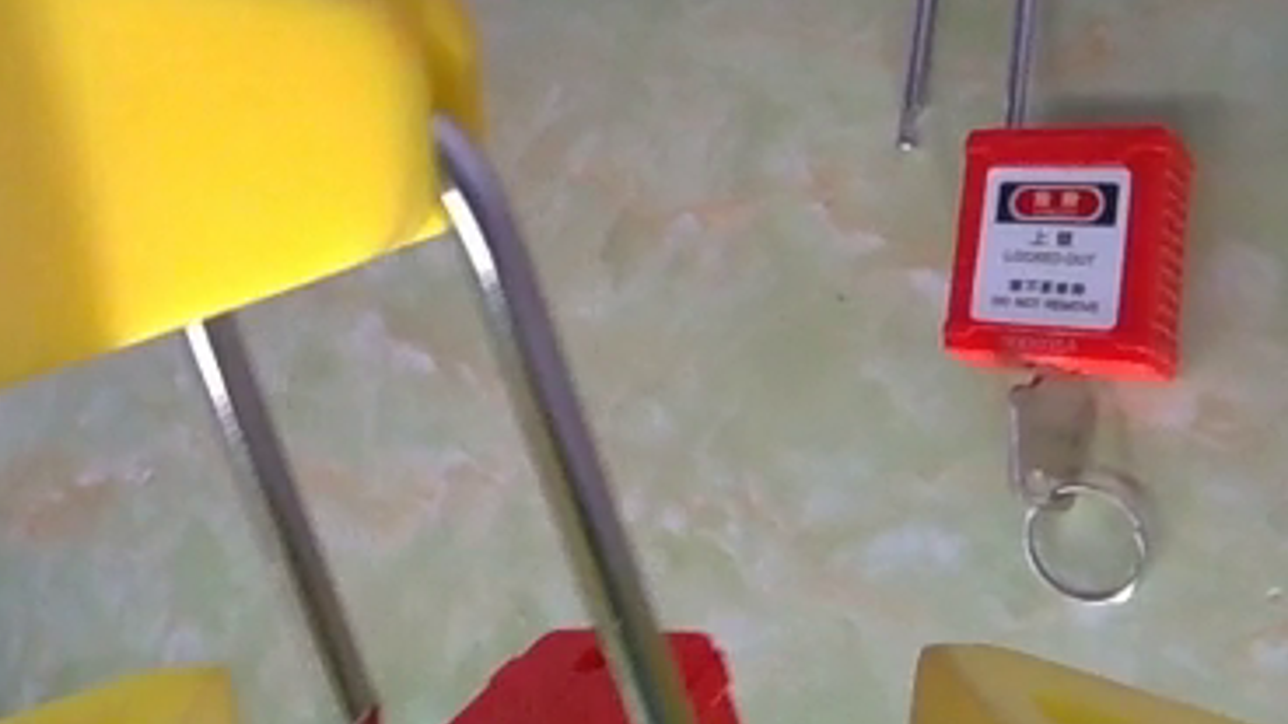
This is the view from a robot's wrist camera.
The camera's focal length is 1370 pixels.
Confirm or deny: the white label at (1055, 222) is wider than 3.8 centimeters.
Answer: No.
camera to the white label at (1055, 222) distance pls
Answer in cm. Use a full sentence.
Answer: From where the picture was taken, the white label at (1055, 222) is about 25.5 centimeters away.
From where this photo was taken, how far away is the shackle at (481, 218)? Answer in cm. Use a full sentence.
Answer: The range from the camera to the shackle at (481, 218) is 8.4 centimeters.
